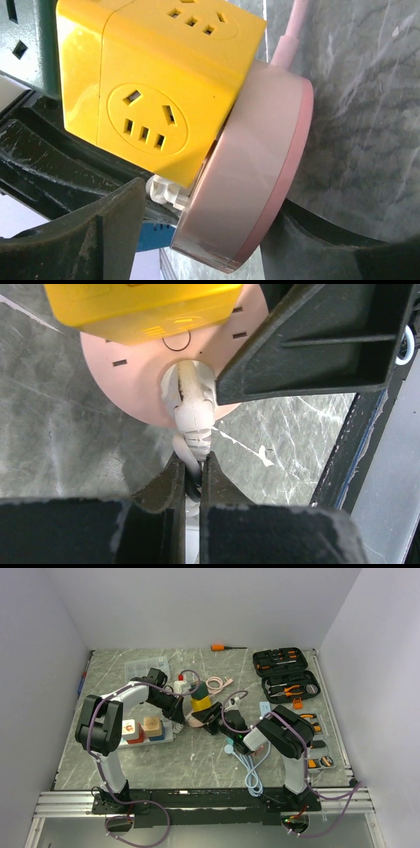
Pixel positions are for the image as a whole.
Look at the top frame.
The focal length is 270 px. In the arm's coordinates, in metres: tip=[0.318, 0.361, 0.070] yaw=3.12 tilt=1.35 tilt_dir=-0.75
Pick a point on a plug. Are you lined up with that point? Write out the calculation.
Plug: at (166, 191)
Spot straight below the gripper: (285, 175)
Offset right in the picture ≈ -0.003 m
Offset up in the picture ≈ -0.004 m
Picture right, in the arm's axes = (cos(yaw), sin(yaw)) = (cos(3.12), sin(3.12)) = (-1.000, 0.022)
Picture up, in the arm's axes = (-sin(yaw), cos(yaw)) = (-0.022, -1.000)
Move = offset right · picture right + offset up · picture up = -0.003 · (-1.000, 0.022) + (-0.004) · (-0.022, -1.000) = (0.003, 0.004) m
Target = tip + move = (0.318, 0.361) + (0.003, 0.004) = (0.321, 0.365) m
Length of the move = √(0.003² + 0.004²) = 0.005 m
Lined up (within 0.02 m)? 0.005 < 0.02, so yes
